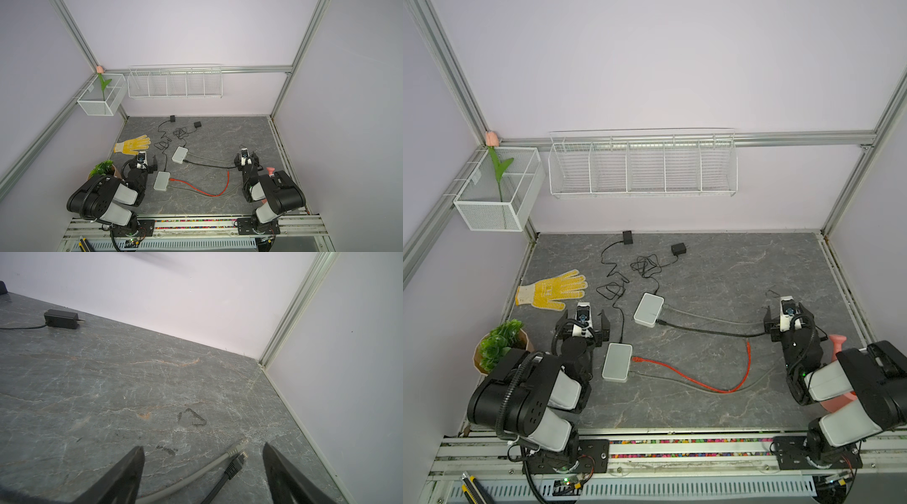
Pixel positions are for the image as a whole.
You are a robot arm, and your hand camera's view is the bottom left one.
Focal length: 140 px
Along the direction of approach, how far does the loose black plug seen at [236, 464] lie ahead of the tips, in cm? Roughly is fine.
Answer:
Still 6 centimetres.
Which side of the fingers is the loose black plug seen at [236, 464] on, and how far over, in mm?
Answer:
Roughly 46 millimetres right for the loose black plug seen at [236, 464].
